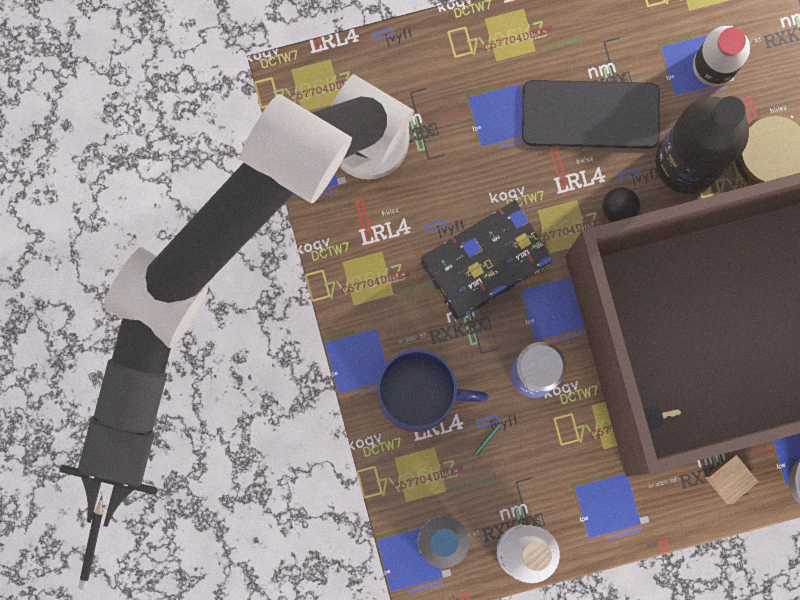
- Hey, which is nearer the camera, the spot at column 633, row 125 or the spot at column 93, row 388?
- the spot at column 633, row 125
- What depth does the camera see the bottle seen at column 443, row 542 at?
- 2.21 m
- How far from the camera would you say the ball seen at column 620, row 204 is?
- 2.32 m
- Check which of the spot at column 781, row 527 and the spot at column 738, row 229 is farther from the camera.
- the spot at column 781, row 527
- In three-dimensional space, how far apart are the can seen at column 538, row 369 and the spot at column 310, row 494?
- 0.84 m
